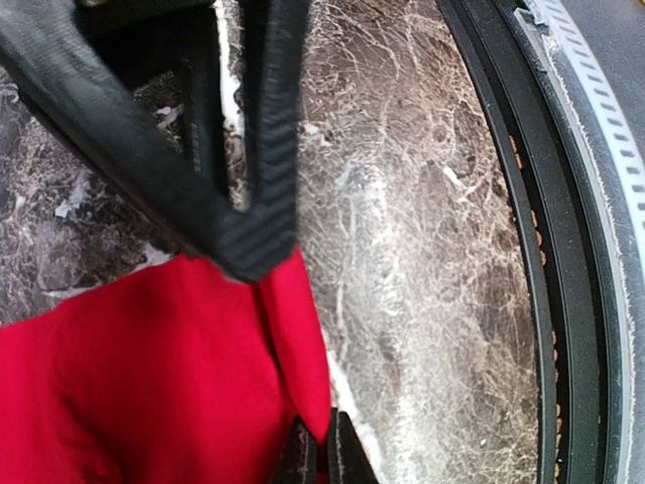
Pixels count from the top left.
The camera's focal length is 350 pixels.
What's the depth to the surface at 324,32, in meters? It's roughly 0.136 m from the lens.
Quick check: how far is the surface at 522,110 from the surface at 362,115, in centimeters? Estimated: 8.5 cm.
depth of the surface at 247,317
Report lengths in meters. About 0.102 m.
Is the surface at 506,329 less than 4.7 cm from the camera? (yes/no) no
